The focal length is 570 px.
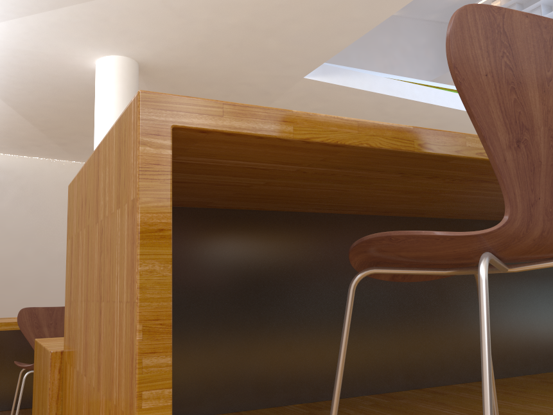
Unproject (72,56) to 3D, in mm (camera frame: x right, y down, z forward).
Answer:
(-2016, -1493, 5583)

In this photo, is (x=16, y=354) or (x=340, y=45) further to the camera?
(x=340, y=45)

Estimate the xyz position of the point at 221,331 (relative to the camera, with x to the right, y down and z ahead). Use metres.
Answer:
(-0.15, 0.34, 1.56)

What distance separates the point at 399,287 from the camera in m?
1.86

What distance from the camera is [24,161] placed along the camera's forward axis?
9239 millimetres

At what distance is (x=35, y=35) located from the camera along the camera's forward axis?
514 centimetres

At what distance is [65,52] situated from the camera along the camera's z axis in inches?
217

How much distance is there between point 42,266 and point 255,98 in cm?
469

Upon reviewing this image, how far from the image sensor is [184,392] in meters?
1.49

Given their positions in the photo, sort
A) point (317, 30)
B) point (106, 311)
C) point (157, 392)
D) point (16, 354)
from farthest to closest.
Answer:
point (317, 30), point (16, 354), point (106, 311), point (157, 392)

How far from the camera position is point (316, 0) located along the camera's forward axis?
16.2ft

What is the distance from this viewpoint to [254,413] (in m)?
1.53

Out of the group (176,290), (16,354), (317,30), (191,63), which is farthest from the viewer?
(191,63)

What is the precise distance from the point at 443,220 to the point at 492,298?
1.11 feet

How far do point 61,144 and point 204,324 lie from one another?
25.3 feet

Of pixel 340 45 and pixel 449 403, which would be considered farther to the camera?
pixel 340 45

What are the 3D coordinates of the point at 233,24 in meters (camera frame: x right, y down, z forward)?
(-0.40, -1.68, 5.22)

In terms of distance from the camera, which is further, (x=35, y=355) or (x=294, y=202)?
(x=35, y=355)

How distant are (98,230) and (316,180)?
47cm

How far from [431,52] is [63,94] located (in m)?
9.82

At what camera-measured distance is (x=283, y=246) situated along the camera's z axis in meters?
1.68

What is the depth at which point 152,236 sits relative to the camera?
2.54ft

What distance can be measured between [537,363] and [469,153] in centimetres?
135
